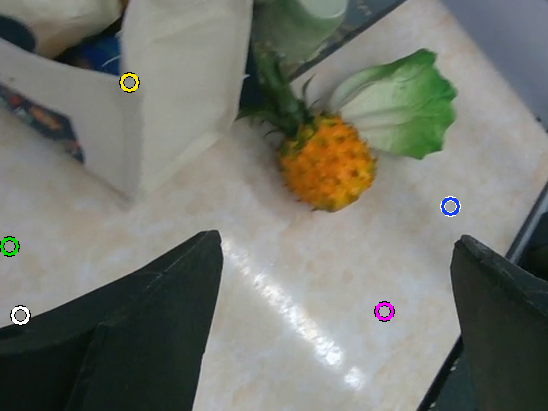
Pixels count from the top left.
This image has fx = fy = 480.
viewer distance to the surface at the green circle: 450 millimetres
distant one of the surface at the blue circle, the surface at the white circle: the surface at the blue circle
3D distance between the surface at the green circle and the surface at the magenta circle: 396 millimetres
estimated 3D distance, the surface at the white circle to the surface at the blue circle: 524 millimetres
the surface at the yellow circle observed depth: 270 millimetres
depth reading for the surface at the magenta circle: 576 millimetres
